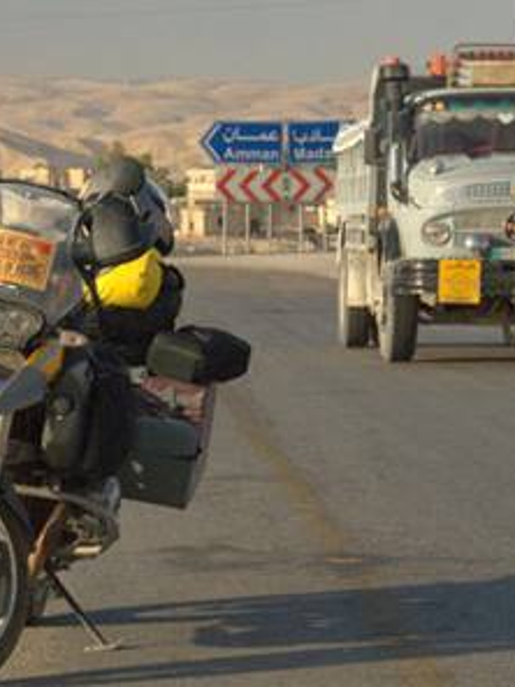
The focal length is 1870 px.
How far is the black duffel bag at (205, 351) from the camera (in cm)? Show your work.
Edge pixels: (150, 345), (250, 362)
Actual size ≈ 34.7 cm
Size in the image = √((250 - 150)² + (362 - 345)²) = 101 px
Depth = focal length × actual size / size in the image = 1870 × 34.7 / 101 = 642.5 cm
